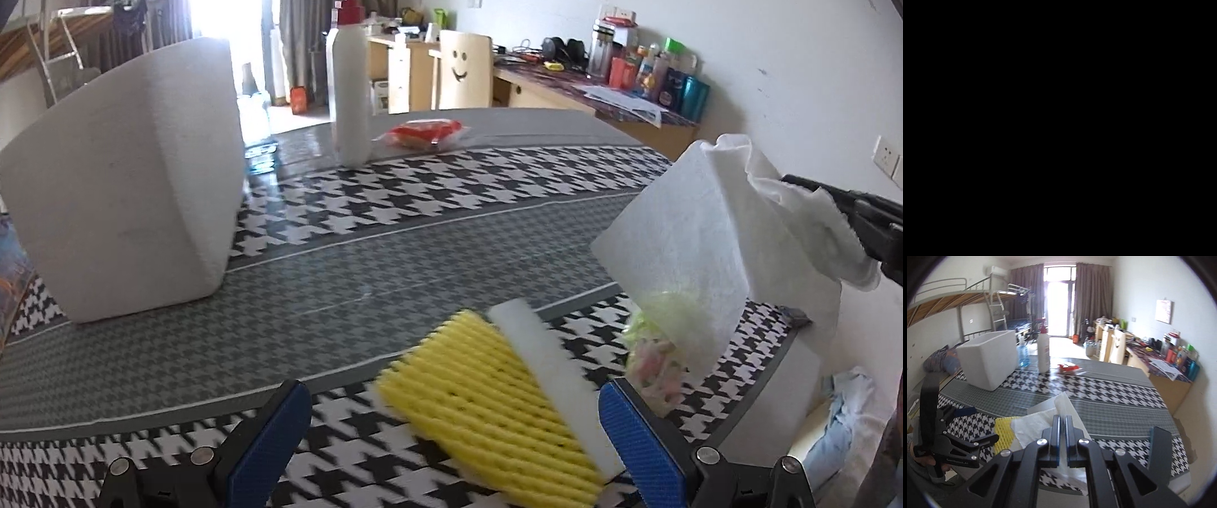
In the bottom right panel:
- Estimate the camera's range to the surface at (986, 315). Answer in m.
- Relative to the camera, the surface at (986, 315) sits at a depth of 2.34 meters.
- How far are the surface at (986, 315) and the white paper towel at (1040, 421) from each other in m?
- The surface at (986, 315) and the white paper towel at (1040, 421) sit about 3.64 meters from each other.
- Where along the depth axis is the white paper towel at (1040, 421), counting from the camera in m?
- Relative to the camera, the white paper towel at (1040, 421) sits at a depth of 0.13 meters.
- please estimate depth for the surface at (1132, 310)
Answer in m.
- The distance from the camera to the surface at (1132, 310) is 1.60 meters.
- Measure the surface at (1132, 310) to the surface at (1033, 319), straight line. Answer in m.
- The vector from the surface at (1132, 310) to the surface at (1033, 319) has a length of 2.84 meters.
